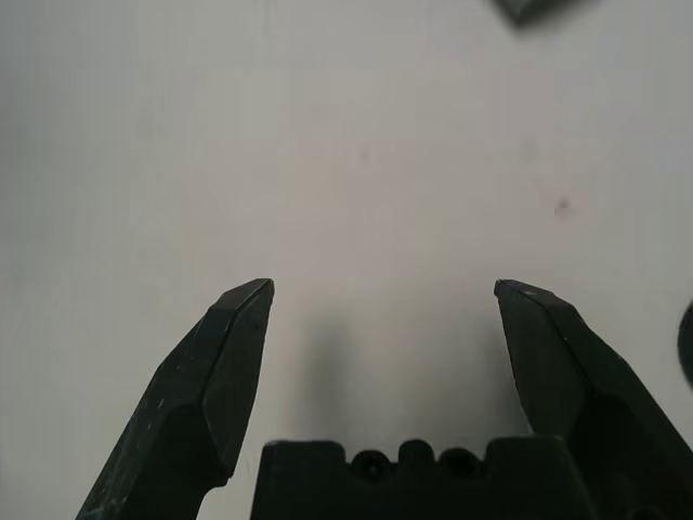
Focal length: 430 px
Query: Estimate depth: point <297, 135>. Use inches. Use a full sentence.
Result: The distance from the camera to point <297, 135> is 7.0 inches.
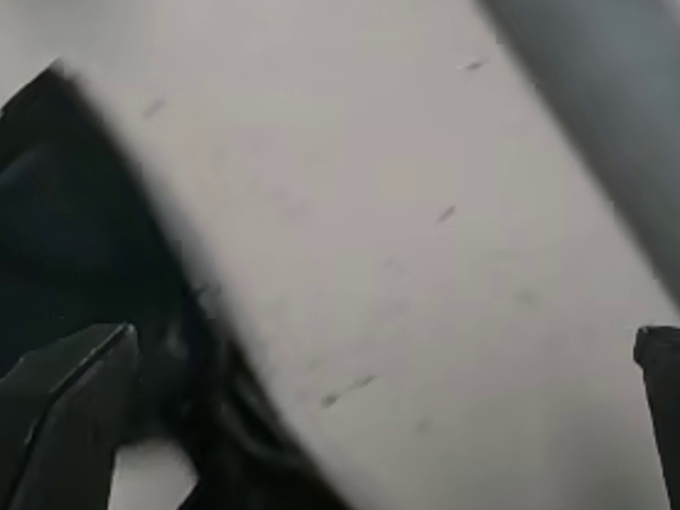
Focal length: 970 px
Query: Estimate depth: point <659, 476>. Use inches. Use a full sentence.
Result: The distance from the camera to point <659, 476> is 7.6 inches.
